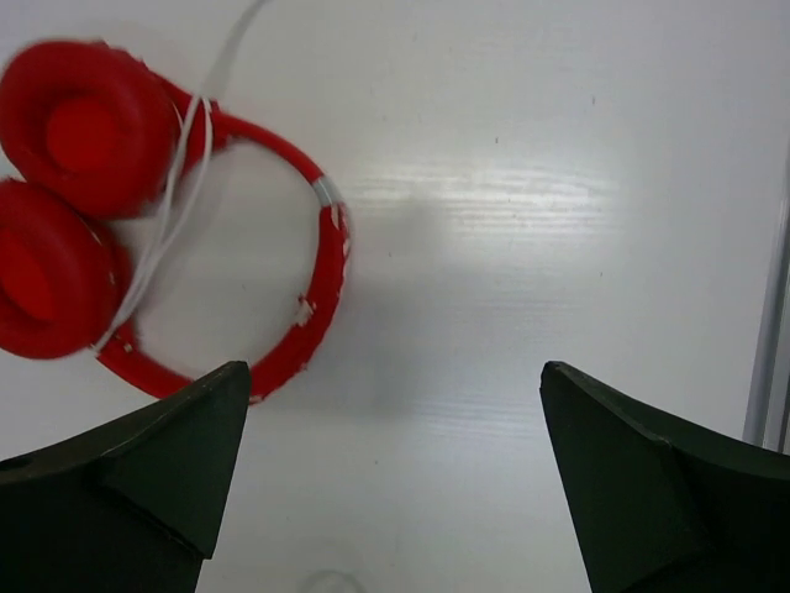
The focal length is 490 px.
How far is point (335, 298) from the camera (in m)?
0.279
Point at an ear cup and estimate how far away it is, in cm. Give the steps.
Pixel: (89, 122)
Edges: (47, 187), (127, 56)
Apparent span = √((127 - 47)² + (187 - 56)²) = 153 px
Real span ≈ 7.6 cm
Depth = focal length × real span / apparent span = 490 × 7.6 / 153 = 24.3 cm
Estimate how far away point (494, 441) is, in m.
0.302
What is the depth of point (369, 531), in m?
0.318
